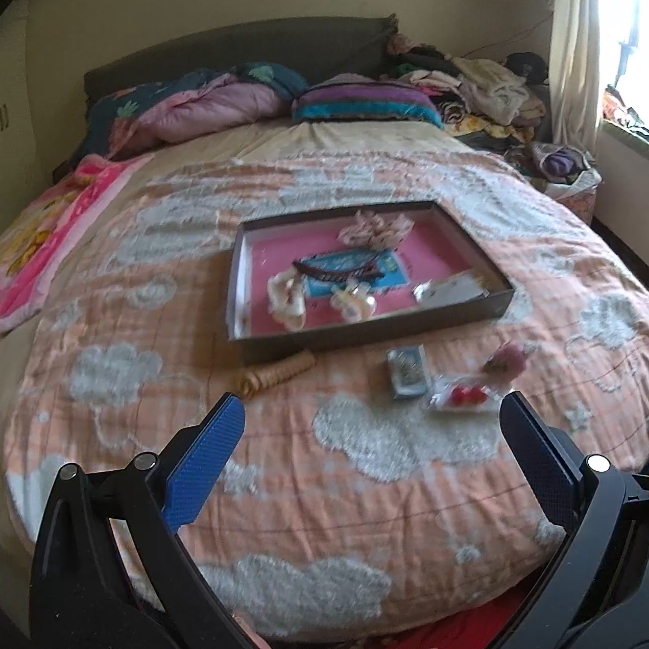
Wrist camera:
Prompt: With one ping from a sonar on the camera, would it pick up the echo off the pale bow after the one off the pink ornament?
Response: Yes

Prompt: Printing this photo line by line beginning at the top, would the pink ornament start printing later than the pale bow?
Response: Yes

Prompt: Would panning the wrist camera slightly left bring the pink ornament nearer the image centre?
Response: No

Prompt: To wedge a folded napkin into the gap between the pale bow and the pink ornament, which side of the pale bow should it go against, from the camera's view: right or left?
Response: Right

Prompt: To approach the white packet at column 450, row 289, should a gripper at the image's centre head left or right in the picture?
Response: Right

